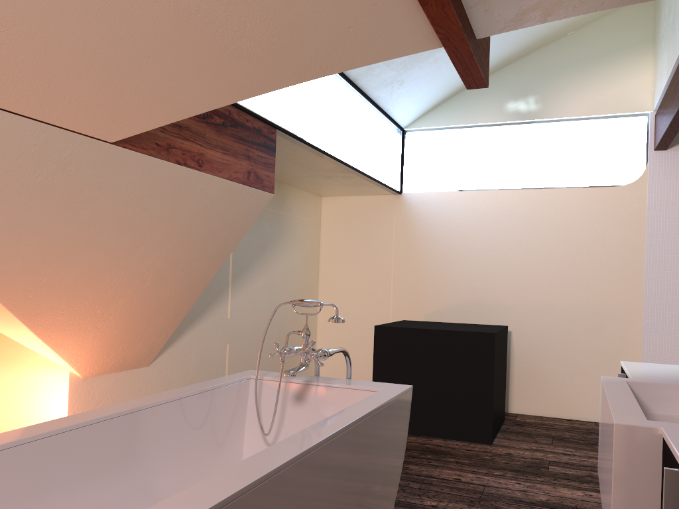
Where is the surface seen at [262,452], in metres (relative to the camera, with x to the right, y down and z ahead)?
(-0.20, 0.45, 1.49)

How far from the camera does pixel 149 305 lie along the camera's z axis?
300 centimetres

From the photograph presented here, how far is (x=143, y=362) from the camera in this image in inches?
134

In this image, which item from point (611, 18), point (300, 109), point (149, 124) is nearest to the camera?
point (149, 124)

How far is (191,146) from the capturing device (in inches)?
98.5

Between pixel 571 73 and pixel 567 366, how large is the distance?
2461mm

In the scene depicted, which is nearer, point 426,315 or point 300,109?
point 300,109

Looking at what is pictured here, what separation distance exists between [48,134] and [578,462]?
3.44 metres

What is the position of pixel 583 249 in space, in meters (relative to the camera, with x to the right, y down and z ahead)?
(2.01, -0.23, 4.84)

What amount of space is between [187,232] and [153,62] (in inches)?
43.9

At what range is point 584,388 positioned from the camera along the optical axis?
4.83 meters

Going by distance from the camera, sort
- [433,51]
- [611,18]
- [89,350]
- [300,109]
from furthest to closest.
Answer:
[611,18] > [433,51] > [300,109] > [89,350]

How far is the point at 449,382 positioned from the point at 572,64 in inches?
115

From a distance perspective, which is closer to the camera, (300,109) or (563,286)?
(300,109)

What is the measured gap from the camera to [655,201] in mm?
4651

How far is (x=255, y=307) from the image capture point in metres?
4.61

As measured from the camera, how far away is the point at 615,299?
4742 mm

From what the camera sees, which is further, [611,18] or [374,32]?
[611,18]

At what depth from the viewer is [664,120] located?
416cm

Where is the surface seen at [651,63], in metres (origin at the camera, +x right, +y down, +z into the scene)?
(2.51, -1.72, 4.73)

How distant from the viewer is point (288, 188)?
5.07 meters

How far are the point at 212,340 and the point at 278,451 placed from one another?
2666 mm

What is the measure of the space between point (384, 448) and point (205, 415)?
720 millimetres
